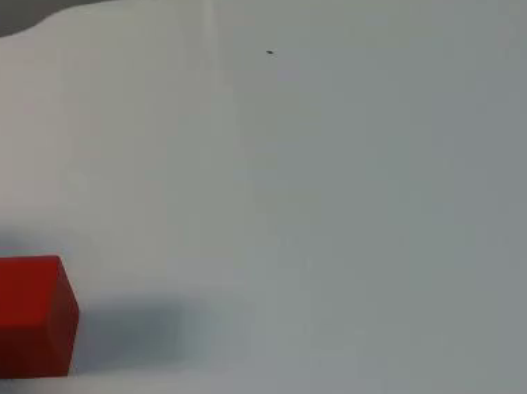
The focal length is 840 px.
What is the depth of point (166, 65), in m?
0.678
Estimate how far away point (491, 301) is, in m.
0.505
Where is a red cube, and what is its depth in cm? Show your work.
Location: (15, 323)
Edge pixels: (15, 258), (15, 378)
Size in the image = 378 − 258 = 120 px
True size ≈ 6.9 cm
Depth = focal length × true size ÷ size in the image = 840 × 6.9 ÷ 120 = 48.3 cm
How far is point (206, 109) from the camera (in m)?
0.639
